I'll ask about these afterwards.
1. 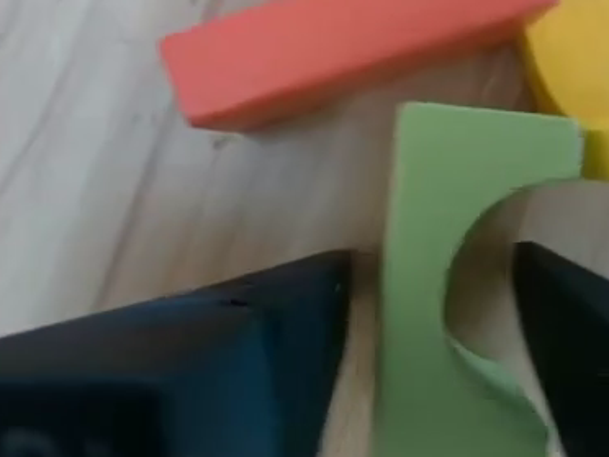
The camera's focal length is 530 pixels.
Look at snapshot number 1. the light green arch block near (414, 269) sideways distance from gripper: 0.2 inches left.
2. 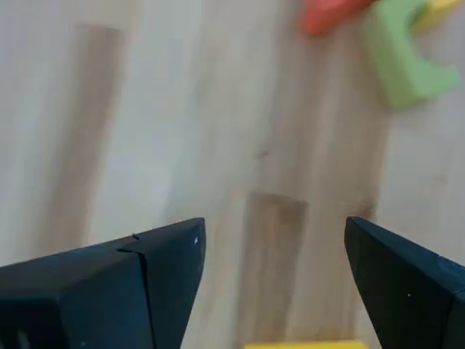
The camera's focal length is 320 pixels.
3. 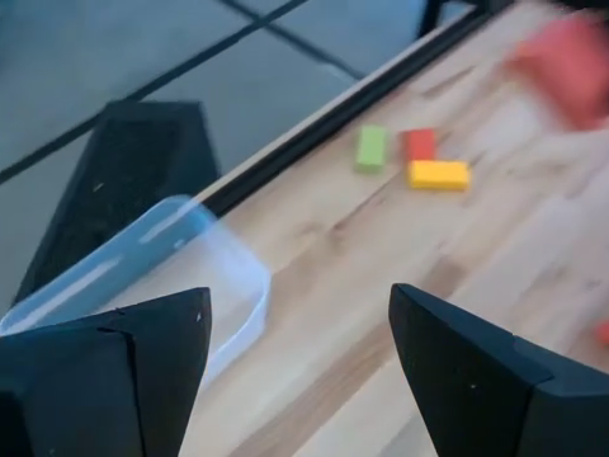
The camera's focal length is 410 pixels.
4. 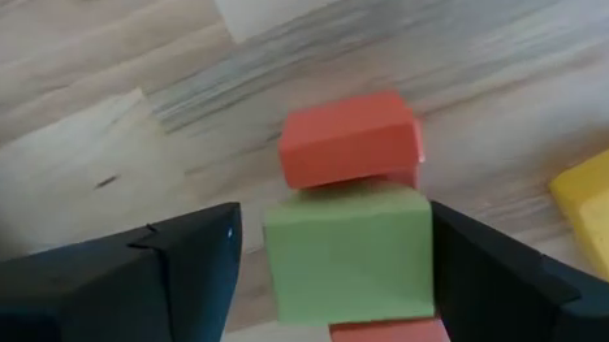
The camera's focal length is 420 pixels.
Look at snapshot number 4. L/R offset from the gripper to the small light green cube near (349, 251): 0.1 inches right.
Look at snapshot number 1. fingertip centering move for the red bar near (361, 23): 0.5 inches left, 2.0 inches up.
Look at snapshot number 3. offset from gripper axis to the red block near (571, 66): 6.5 inches right, 2.6 inches up.
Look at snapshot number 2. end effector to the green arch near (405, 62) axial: 3.9 inches.
